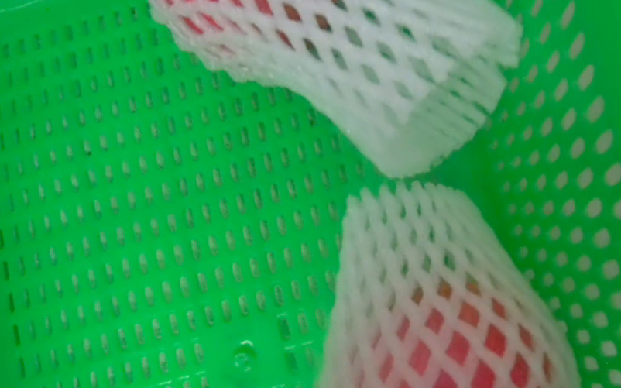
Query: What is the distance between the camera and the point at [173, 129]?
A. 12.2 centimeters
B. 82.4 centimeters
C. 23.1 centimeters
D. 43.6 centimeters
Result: C.
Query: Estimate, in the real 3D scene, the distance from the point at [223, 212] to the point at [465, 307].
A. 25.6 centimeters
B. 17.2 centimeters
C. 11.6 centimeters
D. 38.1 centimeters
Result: C.
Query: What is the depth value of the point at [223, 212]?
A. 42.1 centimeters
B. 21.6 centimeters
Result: B.
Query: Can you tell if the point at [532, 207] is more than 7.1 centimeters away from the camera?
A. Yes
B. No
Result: A.
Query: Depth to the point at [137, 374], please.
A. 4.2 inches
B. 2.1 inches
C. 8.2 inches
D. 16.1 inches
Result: C.
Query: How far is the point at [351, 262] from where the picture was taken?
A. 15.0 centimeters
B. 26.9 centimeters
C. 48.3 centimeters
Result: A.
